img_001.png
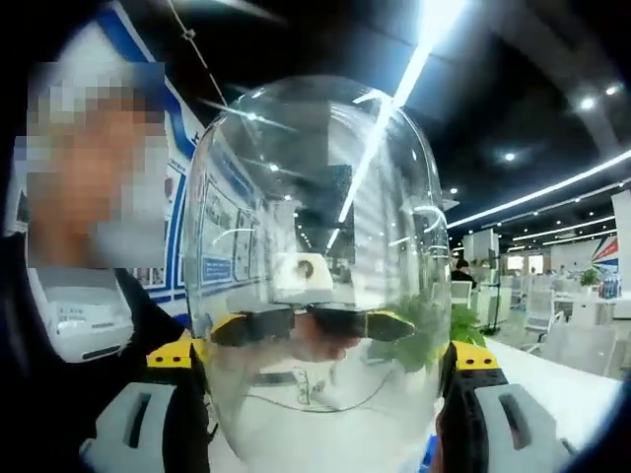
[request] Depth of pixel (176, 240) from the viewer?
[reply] Roughly 164 cm
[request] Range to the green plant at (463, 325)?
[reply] Roughly 45 cm
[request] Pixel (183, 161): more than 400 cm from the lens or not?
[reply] No
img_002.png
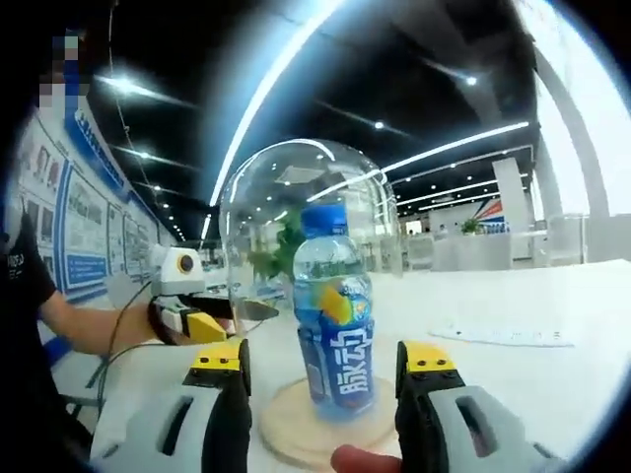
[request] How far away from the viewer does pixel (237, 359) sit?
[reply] Roughly 8 cm
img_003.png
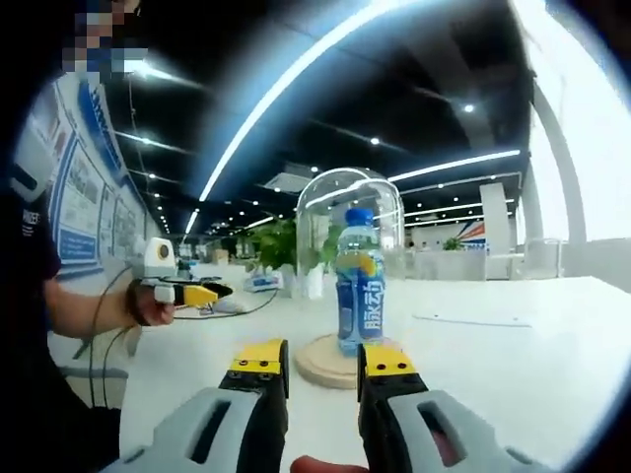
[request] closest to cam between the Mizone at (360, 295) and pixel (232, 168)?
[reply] The Mizone at (360, 295)
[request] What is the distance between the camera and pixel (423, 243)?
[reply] Roughly 478 cm
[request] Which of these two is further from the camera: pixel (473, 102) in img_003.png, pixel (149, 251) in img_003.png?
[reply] Pixel (473, 102) in img_003.png
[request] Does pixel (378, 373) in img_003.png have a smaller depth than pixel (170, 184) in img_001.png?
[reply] Yes
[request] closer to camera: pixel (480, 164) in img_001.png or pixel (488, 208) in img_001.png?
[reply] Pixel (480, 164) in img_001.png
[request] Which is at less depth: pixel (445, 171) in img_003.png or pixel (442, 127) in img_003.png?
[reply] Pixel (442, 127) in img_003.png
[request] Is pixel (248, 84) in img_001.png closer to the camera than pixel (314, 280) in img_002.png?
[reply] No
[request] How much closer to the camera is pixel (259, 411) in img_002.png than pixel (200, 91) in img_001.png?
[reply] 133 cm
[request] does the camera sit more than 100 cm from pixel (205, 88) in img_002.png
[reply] Yes
